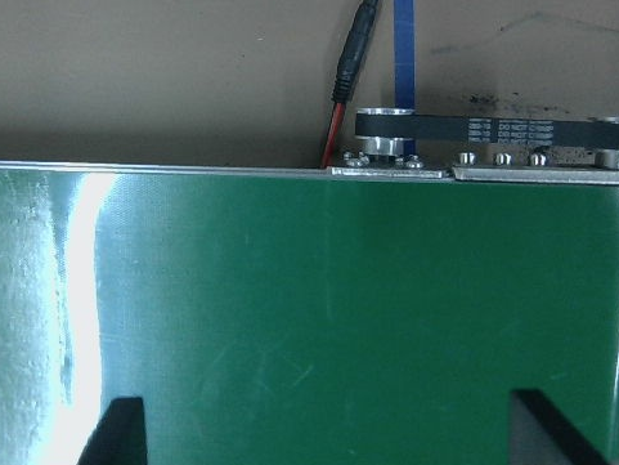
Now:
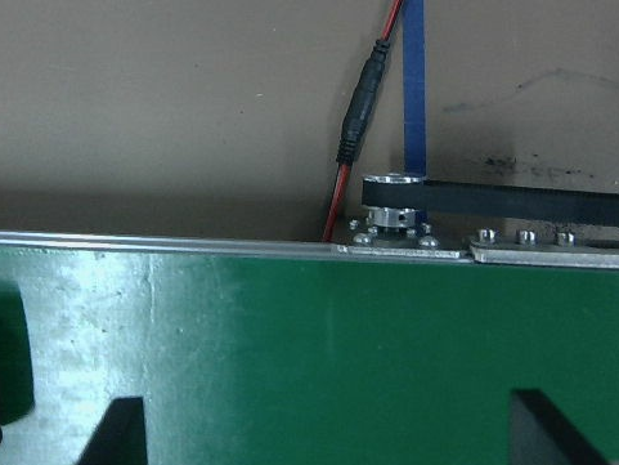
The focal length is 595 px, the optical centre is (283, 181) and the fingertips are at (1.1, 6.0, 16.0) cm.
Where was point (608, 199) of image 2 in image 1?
[577, 123]
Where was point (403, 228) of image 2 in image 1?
[392, 156]
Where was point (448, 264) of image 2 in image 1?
[431, 182]
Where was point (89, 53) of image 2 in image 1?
[100, 1]
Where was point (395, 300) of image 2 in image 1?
[384, 216]
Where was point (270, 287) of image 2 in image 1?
[267, 207]
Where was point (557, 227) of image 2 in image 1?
[531, 150]
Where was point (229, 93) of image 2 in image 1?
[232, 38]
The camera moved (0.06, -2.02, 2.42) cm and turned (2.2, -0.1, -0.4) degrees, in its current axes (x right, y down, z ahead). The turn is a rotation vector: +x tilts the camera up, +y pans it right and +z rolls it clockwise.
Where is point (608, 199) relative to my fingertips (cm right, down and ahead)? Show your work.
Match in image 1: (577, 123)
Lens distortion: small
With the camera's turn undone = (577, 123) rotated by (-2.2, 0.1, 0.4) degrees = (578, 148)
Parallax in y = 148 - 199 = -51 px
Pixels from centre = 148 - 181 = -33 px
Depth = (focal length * move down - pixels from centre * move ahead) / parallax = (595 * (-2.02) - (-33) * 2.42) / (-51) = (-1201.9 - (-79.86)) / (-51) = -1122.04 / (-51) = 22.0 cm
Right of the camera = (x - centre x) * depth / focal length = (608 - 283) * 22.0 / 595 = 12.0 cm
Down from the camera = (y - centre y) * depth / focal length = (199 - 181) * 22.0 / 595 = 0.7 cm
From the fingertips = (right, down, depth) - fingertips = (12.0, 0.7, 22.0) - (1.1, 6.0, 16.0) = (10.9, -5.3, 6.0) cm
Between the fingers? no
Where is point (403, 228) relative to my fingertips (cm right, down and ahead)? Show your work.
Match in image 1: (392, 156)
Lens distortion: small
With the camera's turn undone = (392, 156) rotated by (-2.2, 0.1, 0.4) degrees = (393, 180)
Parallax in y = 180 - 228 = -48 px
Pixels from centre = 180 - 181 = -1 px
Depth = (focal length * move down - pixels from centre * move ahead) / parallax = (595 * (-2.02) - (-1) * 2.42) / (-48) = (-1201.9 - (-2.42)) / (-48) = -1199.48 / (-48) = 25.0 cm
Right of the camera = (x - centre x) * depth / focal length = (403 - 283) * 25.0 / 595 = 5.0 cm
Down from the camera = (y - centre y) * depth / focal length = (228 - 181) * 25.0 / 595 = 2.0 cm
From the fingertips = (right, down, depth) - fingertips = (5.0, 2.0, 25.0) - (1.1, 6.0, 16.0) = (3.9, -4.0, 9.0) cm
Between the fingers? no
